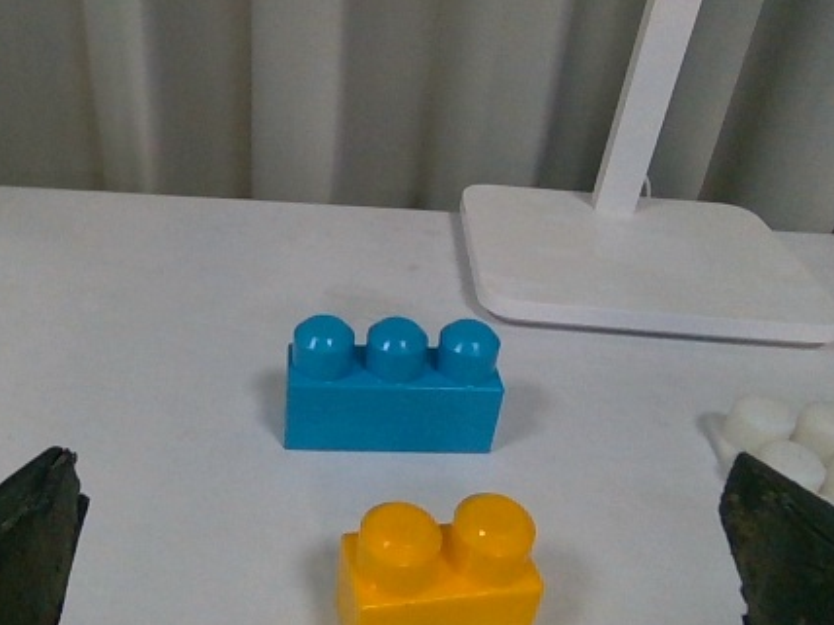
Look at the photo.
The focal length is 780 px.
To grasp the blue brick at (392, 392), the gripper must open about 0.06 meters.
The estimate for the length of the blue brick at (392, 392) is 0.10 meters.
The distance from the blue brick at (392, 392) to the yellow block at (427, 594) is 0.11 meters.
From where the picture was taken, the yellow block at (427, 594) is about 0.25 meters away.
